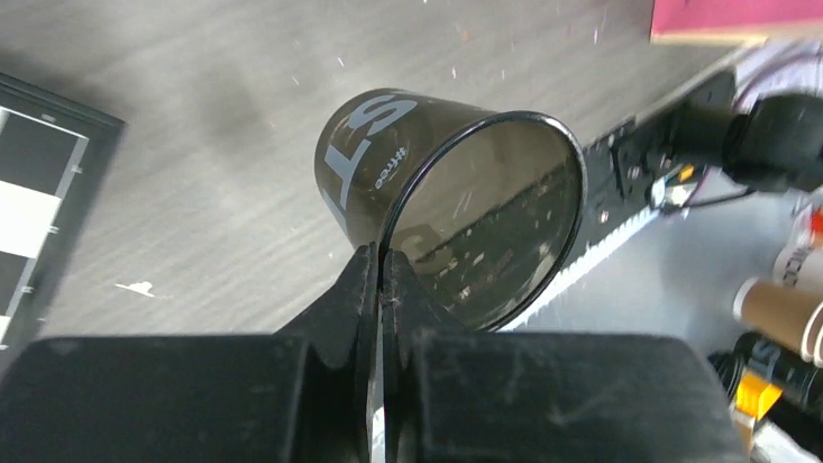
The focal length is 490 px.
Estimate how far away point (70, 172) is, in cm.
25.5
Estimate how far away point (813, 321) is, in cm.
60.6
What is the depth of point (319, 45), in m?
0.322
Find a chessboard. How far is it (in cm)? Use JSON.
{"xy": [10, 145], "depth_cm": 24.0}
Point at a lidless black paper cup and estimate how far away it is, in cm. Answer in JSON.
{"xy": [450, 179], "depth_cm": 18.6}
